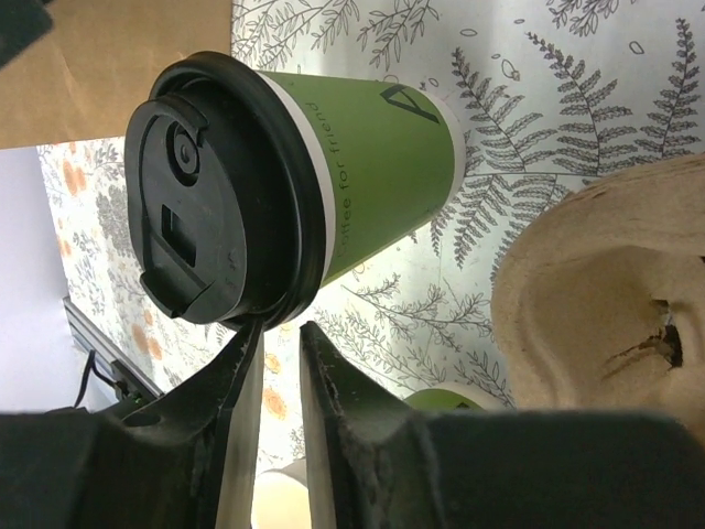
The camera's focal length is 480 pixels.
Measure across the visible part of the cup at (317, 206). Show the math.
Real size ≈ 10.8 cm
Edge pixels: (127, 174), (420, 224)
Size in pixels = √((420 − 127)² + (224 − 174)²) = 297 px
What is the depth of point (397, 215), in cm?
16.1
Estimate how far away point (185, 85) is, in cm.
13.7
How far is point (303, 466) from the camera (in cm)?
18.0
